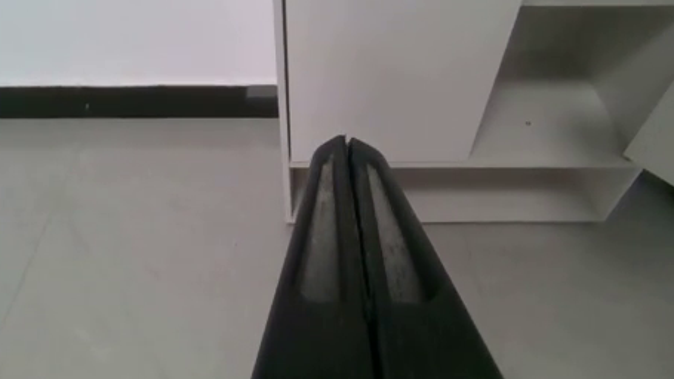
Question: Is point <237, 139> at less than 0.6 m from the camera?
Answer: No.

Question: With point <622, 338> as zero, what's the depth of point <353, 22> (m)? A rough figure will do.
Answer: -0.16 m.

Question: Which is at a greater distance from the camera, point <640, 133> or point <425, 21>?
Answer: Point <640, 133>.

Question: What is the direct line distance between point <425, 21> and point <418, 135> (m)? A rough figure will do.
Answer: 0.15 m.

